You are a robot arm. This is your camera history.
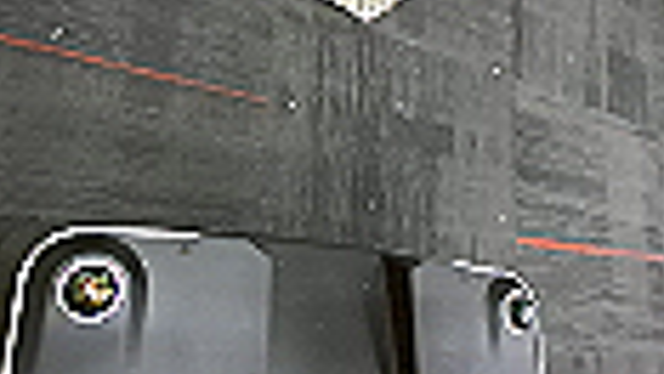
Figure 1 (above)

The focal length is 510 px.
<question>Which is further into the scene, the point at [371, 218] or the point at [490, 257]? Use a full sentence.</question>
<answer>Seen from the camera, of the point at [371, 218] and the point at [490, 257] the further one is the point at [490, 257].</answer>
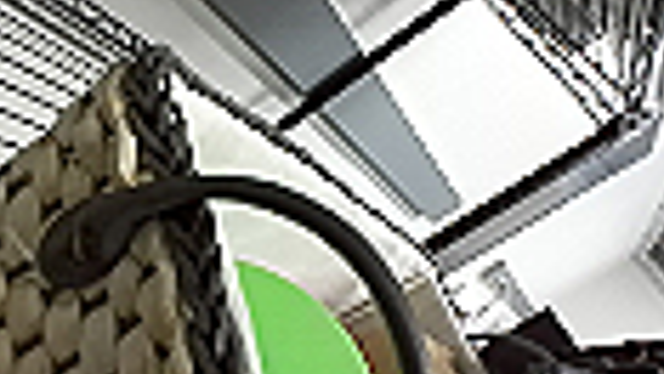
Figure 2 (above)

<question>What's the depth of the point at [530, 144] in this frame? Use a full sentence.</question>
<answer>The estimated depth of the point at [530, 144] from the camera is 158 centimetres.</answer>
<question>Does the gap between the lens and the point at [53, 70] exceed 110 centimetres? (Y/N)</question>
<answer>N.</answer>
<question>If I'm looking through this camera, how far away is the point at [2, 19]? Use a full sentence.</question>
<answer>Seen from the camera, the point at [2, 19] lies at a depth of 61 centimetres.</answer>
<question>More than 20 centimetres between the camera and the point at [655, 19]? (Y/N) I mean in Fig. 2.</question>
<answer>Y.</answer>
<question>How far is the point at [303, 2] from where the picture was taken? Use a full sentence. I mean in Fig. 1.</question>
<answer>From where the picture was taken, the point at [303, 2] is about 93 centimetres away.</answer>
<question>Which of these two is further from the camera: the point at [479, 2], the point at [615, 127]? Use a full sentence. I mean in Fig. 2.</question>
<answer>Depth comparison of the point at [479, 2] and the point at [615, 127]: the farther is the point at [479, 2].</answer>
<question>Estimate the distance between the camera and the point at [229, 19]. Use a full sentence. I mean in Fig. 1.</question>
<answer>The camera is separated from the point at [229, 19] by 85 centimetres.</answer>
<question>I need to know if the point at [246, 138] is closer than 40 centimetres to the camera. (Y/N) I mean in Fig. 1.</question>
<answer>N.</answer>
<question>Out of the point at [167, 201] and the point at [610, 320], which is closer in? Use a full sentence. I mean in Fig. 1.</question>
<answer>In the comparison between the point at [167, 201] and the point at [610, 320], the closer to the camera is the point at [167, 201].</answer>
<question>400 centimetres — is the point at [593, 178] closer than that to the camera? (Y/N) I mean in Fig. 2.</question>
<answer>Y.</answer>
